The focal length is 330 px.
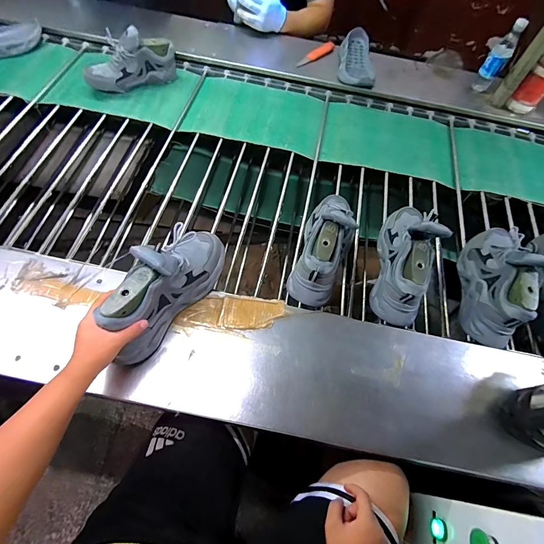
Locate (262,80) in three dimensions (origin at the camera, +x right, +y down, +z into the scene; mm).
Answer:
(-31, -643, 1095)

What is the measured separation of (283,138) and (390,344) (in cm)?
65.1

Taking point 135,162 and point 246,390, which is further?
point 135,162

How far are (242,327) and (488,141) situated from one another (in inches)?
40.25

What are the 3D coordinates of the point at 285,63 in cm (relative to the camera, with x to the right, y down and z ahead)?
(4.9, -77.8, 122.3)

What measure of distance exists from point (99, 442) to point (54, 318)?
2.494 ft

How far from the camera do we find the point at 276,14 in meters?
1.104

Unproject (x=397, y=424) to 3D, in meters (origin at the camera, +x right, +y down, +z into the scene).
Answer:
(0.224, 0.273, 0.584)

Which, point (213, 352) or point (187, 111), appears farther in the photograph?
point (187, 111)

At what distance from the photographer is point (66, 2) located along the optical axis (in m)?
1.207

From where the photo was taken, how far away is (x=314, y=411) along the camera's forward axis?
0.586 m

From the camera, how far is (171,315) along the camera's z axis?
62.2cm

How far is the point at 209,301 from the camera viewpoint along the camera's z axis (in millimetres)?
671

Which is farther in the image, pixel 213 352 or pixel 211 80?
pixel 211 80

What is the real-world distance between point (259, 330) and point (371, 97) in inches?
36.47

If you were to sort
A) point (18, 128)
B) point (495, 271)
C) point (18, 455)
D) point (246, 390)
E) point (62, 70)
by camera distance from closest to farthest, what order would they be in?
point (18, 455) → point (246, 390) → point (495, 271) → point (18, 128) → point (62, 70)

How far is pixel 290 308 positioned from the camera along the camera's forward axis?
680 millimetres

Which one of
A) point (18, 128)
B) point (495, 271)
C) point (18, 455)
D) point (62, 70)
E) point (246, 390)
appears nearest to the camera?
point (18, 455)

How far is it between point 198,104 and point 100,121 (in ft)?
0.951

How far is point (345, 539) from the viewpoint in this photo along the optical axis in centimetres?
46.0

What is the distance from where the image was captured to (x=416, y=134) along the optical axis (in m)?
1.007

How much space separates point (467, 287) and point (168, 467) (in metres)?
0.721

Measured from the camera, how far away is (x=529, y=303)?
2.041ft
